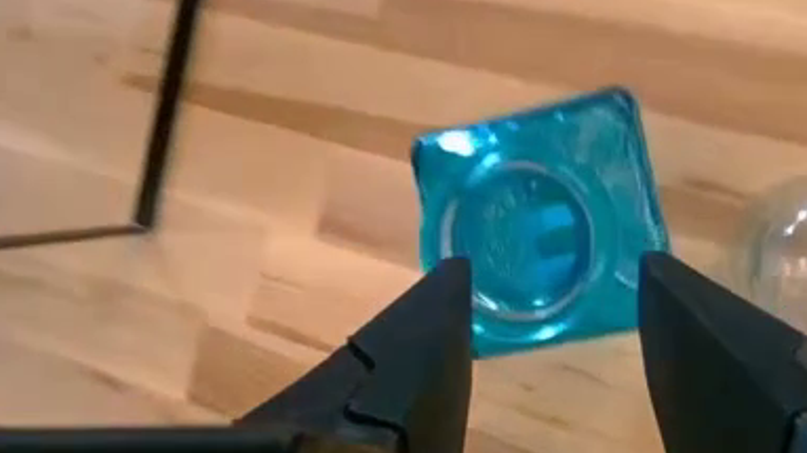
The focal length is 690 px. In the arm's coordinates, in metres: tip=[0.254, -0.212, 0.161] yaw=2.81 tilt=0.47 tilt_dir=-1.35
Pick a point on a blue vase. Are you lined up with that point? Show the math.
Blue vase: at (536, 186)
Spot straight below the gripper: (597, 253)
Error right in the image ≈ -0.015 m
Error up in the image ≈ 0.016 m
Image right, in the arm's axes = (cos(yaw), sin(yaw)) = (cos(2.81), sin(2.81)) = (-0.946, 0.326)
Image up, in the arm's axes = (-sin(yaw), cos(yaw)) = (-0.326, -0.946)
Move = error right × image right + error up × image up = -0.015 × (-0.946, 0.326) + 0.016 × (-0.326, -0.946) = (0.009, -0.020) m
New position = tip + move = (0.254, -0.212) + (0.009, -0.020) = (0.263, -0.232) m
Length of the move = √(0.009² + (-0.020)²) = 0.022 m
Lined up (within 0.02 m)? 0.022 ≥ 0.02, so no
